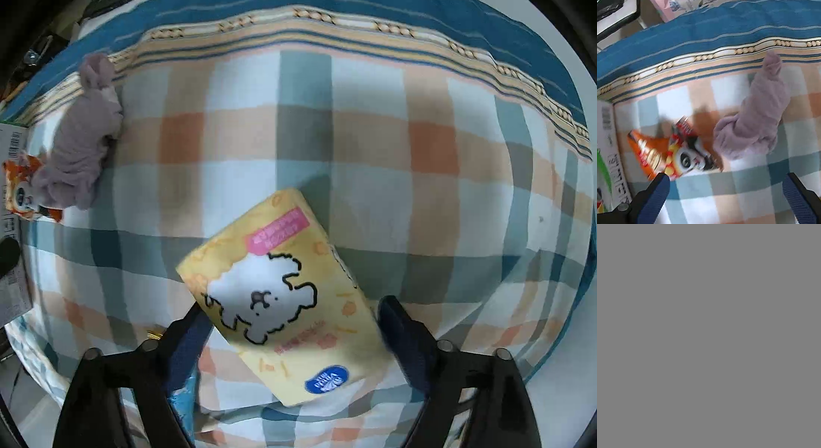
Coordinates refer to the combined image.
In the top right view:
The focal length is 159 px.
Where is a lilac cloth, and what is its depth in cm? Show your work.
Position in the image: (755, 119)
Edge pixels: (728, 159), (783, 81)
Size in the image = √((783 − 728)² + (159 − 81)²) = 95 px
True size ≈ 9.6 cm
Distance from the camera = focal length × true size ÷ size in the image = 159 × 9.6 ÷ 95 = 16.1 cm
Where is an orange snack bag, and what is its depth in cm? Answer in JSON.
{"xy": [651, 151], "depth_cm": 14.3}
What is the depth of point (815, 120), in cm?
16.8
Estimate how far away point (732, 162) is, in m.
0.17
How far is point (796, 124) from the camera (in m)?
0.17
